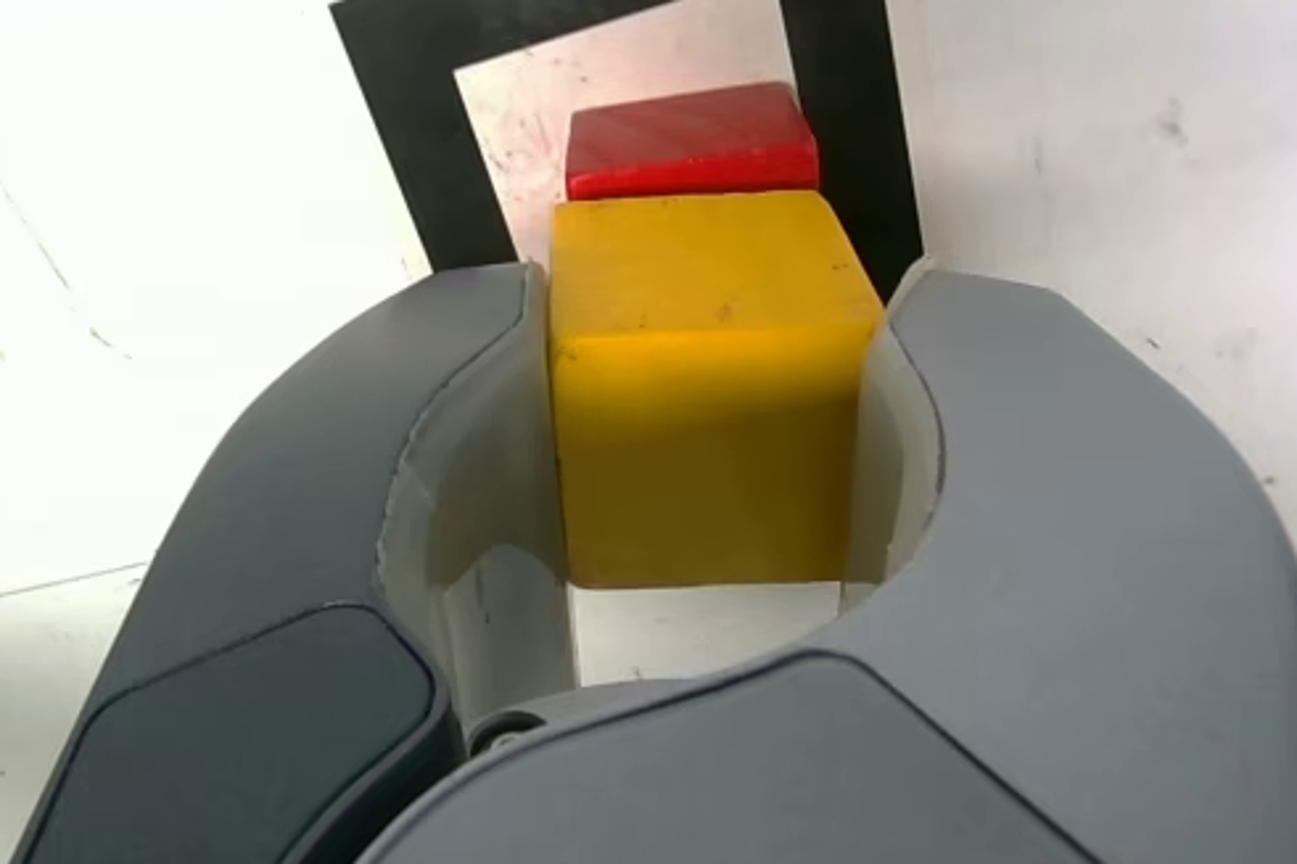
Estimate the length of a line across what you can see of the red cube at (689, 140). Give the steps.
True span ≈ 3.9 cm
Edge pixels: (569, 146), (812, 134)
Apparent span = √((812 - 569)² + (146 - 134)²) = 243 px
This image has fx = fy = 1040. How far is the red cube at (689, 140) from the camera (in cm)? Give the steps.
Distance from the camera = focal length · true span / apparent span = 1040 · 3.9 / 243 = 16.7 cm
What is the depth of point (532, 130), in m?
0.200
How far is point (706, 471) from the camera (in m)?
0.117
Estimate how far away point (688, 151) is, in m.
0.160
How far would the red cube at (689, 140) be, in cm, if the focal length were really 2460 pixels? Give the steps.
Distance from the camera = focal length · true span / apparent span = 2460 · 3.9 / 243 = 39.5 cm
